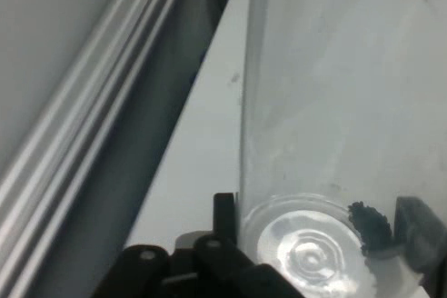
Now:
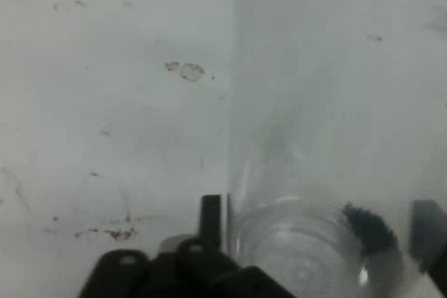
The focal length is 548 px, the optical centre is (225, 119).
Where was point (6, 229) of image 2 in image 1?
hidden
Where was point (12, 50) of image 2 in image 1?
[228, 174]
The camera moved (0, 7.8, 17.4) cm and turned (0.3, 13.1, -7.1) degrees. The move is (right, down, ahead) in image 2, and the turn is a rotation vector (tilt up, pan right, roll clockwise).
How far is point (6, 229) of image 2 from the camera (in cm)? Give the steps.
In image 1: hidden, so can't triangulate
Depth by eye ≈ 21.3 cm
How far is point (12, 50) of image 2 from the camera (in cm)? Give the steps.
In image 1: (228, 174)
Lens distortion: small
With the camera's turn undone = (228, 174) rotated by (-0.3, -13.1, 7.1) degrees = (94, 170)
Disparity in y = 170 - 50 = 120 px
Pixels from centre = 170 - 119 = 51 px
Depth = (focal length * move down - pixels from centre * move ahead) / disparity = (548 * 7.8 - 51 * 17.4) / 120 = (4274.4 - 887.4) / 120 = 3387 / 120 = 28.2 cm
